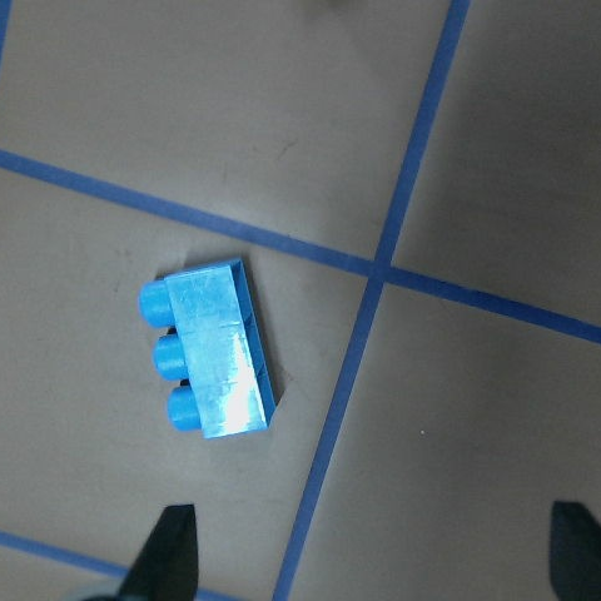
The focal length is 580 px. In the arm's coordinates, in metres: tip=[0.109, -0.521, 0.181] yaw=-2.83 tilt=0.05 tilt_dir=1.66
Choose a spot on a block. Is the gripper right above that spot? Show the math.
Block: at (212, 349)
Spot straight below the gripper: (357, 348)
Gap right in the picture ≈ -0.080 m
Gap up in the picture ≈ 0.008 m
Picture right, in the arm's axes = (cos(yaw), sin(yaw)) = (cos(-2.83), sin(-2.83)) = (-0.952, -0.307)
Picture up, in the arm's axes = (-sin(yaw), cos(yaw)) = (0.307, -0.952)
Move = gap right × picture right + gap up × picture up = -0.080 × (-0.952, -0.307) + 0.008 × (0.307, -0.952) = (0.079, 0.017) m
New position = tip + move = (0.109, -0.521) + (0.079, 0.017) = (0.188, -0.504) m
Distance to move = √(0.079² + 0.017²) = 0.081 m
Lined up (within 0.02 m)? 0.081 ≥ 0.02, so no
